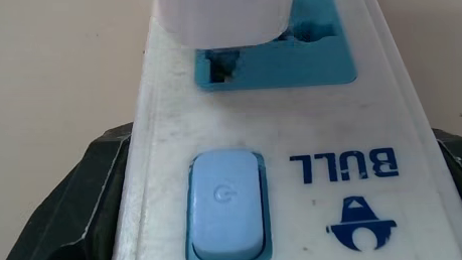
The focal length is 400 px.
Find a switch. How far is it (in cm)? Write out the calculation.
Location: (223, 206)
Opposite edges: (190, 207), (262, 207)
Apparent size = 262 - 190 = 72 px
Real size ≈ 1.2 cm
Distance from the camera = focal length × real size / apparent size = 400 × 1.2 / 72 = 6.7 cm
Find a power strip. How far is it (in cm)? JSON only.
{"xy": [346, 147], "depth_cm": 7.2}
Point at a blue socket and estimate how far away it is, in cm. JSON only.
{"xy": [311, 51], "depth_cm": 8.5}
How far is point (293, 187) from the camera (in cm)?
6.8
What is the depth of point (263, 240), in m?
0.06
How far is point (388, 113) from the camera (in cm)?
7.6
